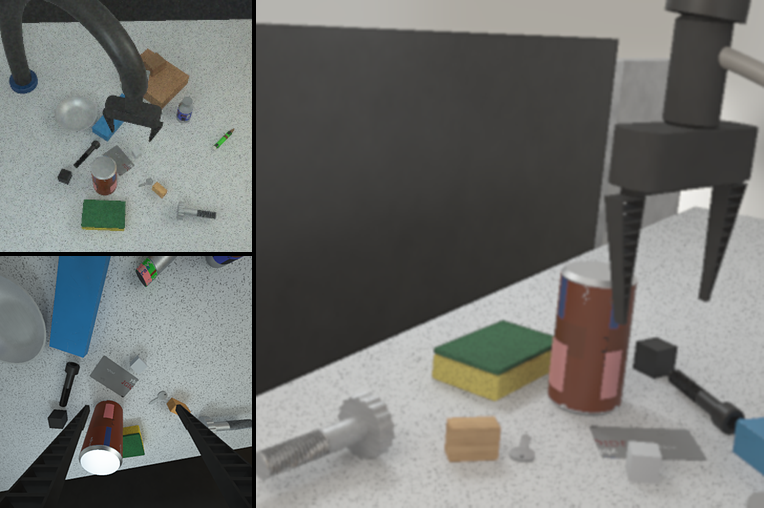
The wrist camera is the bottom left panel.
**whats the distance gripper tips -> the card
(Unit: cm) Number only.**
12.9

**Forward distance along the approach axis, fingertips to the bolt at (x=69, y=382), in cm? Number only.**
10.6

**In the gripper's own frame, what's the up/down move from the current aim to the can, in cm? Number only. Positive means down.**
+7.1

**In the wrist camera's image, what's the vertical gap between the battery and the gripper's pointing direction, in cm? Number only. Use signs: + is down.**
-14.8

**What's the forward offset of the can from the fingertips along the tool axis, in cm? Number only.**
1.7

